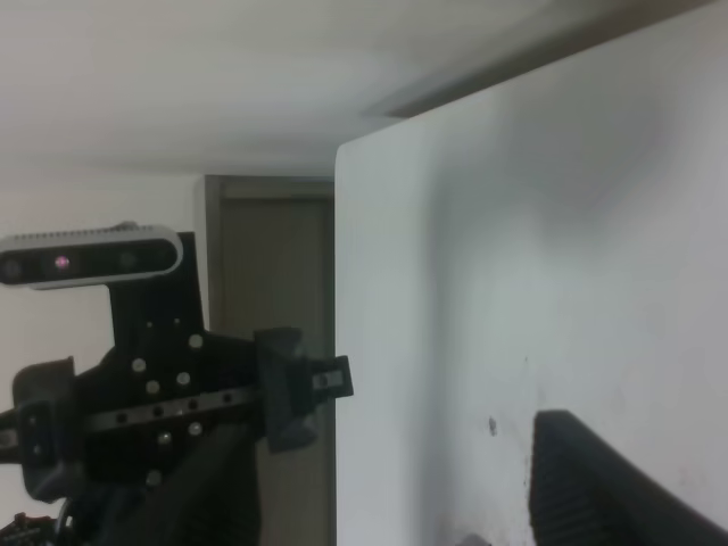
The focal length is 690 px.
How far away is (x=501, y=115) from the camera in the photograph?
1.335 feet

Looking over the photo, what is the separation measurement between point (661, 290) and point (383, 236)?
1.148ft

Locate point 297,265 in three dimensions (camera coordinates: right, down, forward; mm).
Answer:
(-104, -14, 1035)

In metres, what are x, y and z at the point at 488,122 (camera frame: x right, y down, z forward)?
(0.074, -0.093, 0.423)

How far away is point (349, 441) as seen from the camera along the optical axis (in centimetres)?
75.0

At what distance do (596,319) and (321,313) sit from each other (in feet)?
2.445

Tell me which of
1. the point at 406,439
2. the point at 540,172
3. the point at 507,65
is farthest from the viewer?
the point at 406,439

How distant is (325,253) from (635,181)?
76.8cm

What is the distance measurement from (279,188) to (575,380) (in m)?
0.727

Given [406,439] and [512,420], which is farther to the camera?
[406,439]

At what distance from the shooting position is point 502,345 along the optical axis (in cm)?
41.1

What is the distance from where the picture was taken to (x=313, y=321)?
1.044 meters

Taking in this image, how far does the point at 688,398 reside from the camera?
10.56 inches

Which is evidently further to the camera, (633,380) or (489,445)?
(489,445)

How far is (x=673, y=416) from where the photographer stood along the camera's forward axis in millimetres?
276

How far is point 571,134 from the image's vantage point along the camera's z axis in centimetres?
33.9

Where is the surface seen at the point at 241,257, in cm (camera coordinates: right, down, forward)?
(-18.3, -2.5, 101.5)

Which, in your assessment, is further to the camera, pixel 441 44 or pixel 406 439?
pixel 406 439

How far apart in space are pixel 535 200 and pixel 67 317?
0.793 metres

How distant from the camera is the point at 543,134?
36.4 centimetres

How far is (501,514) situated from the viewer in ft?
1.377

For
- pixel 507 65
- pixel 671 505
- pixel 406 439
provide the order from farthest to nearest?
1. pixel 406 439
2. pixel 507 65
3. pixel 671 505

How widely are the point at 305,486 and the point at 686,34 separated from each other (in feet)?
2.735
